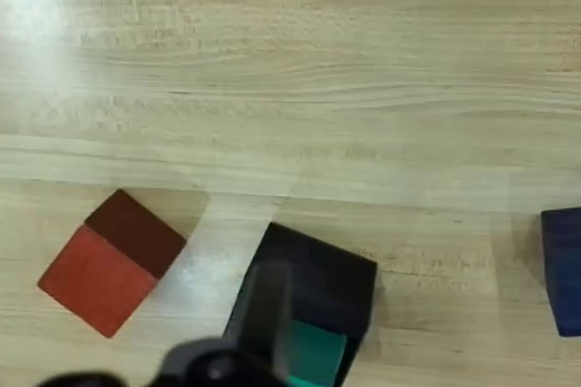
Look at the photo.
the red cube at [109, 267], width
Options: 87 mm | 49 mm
49 mm
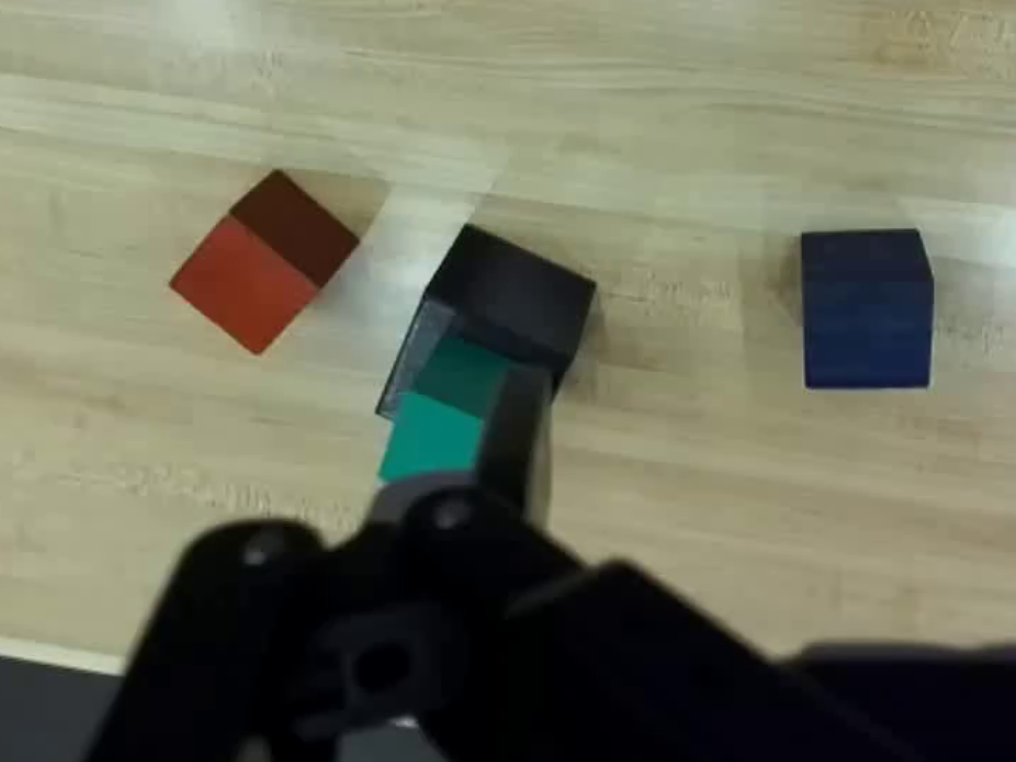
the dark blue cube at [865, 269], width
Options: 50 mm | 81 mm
50 mm
